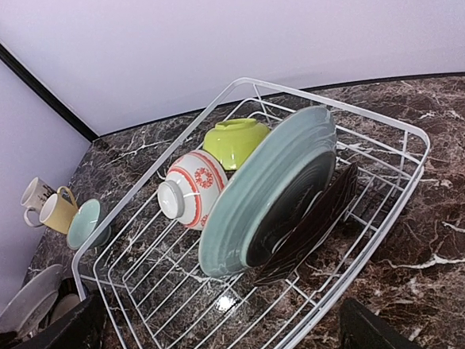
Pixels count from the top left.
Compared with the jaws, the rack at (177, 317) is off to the left.
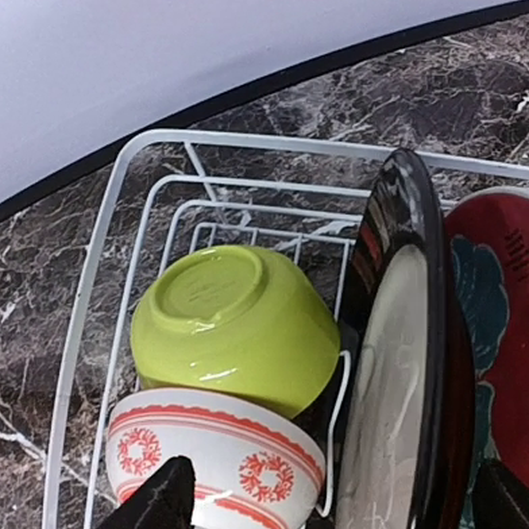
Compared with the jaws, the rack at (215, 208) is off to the left.
